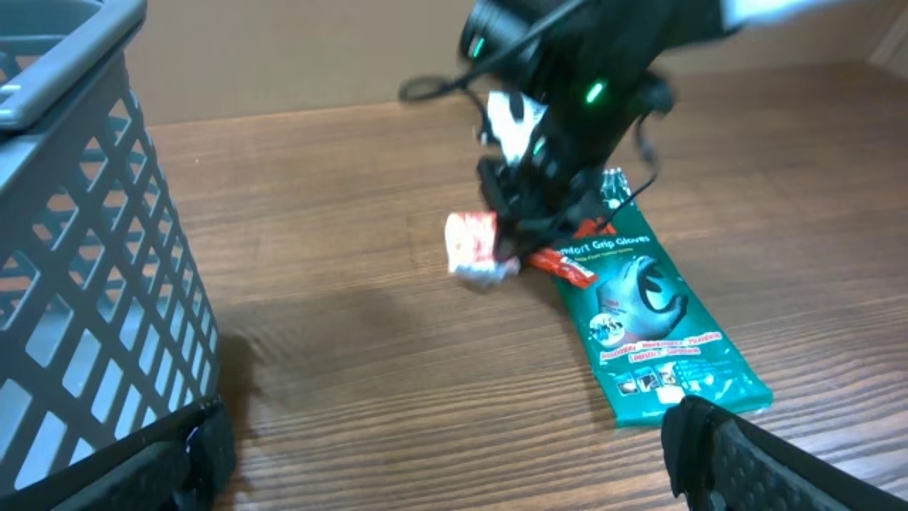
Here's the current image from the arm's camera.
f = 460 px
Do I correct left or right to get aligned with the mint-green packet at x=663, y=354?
Right.
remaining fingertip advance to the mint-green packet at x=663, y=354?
242 mm.
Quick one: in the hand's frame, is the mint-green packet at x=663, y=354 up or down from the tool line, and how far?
Down by 172 mm.
